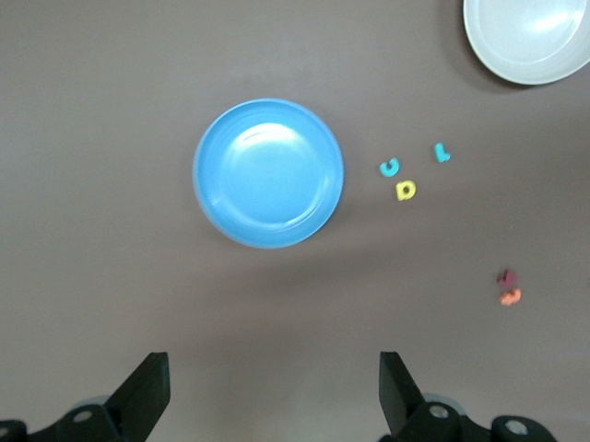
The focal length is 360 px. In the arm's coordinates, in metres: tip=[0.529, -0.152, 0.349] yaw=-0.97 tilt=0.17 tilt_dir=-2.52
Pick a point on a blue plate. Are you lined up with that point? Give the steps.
Blue plate: at (269, 169)
Where the gripper would land: (289, 204)
Error right in the picture ≈ -0.026 m
Error up in the picture ≈ 0.049 m
Picture right, in the arm's axes = (cos(yaw), sin(yaw)) = (cos(-0.97), sin(-0.97)) = (0.565, -0.825)
Picture up, in the arm's axes = (-sin(yaw), cos(yaw)) = (0.825, 0.565)
Move = error right · picture right + error up · picture up = -0.026 · (0.565, -0.825) + 0.049 · (0.825, 0.565) = (0.026, 0.049) m
Target = tip + move = (0.529, -0.152) + (0.026, 0.049) = (0.555, -0.103) m
Distance to move = √(0.026² + 0.049²) = 0.055 m
Lined up (within 0.02 m)? 0.055 ≥ 0.02, so no
